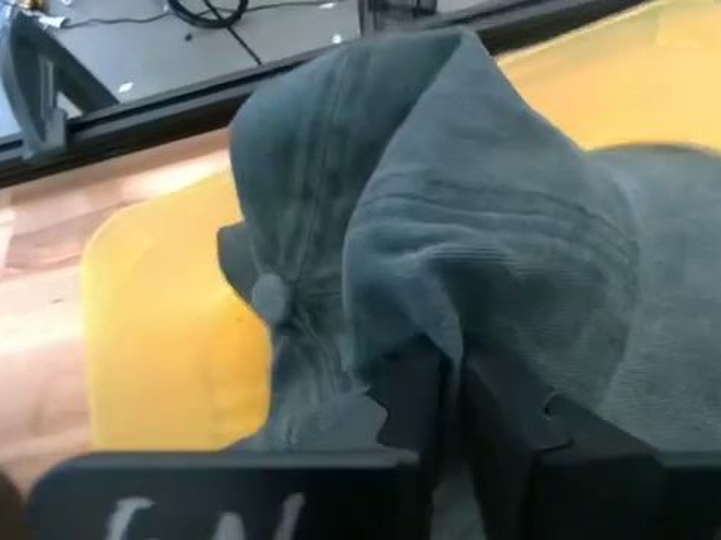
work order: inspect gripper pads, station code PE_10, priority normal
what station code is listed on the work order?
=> the station code is PE_10.
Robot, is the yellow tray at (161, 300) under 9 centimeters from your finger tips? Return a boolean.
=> false
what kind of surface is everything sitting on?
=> it looks like a light wooden tabletop with a yellow tray or mat on it.
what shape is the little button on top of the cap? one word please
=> round
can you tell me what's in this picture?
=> a dark gripper is holding a crumpled grey-green fabric cap over something flat and yellow on a wooden surface.
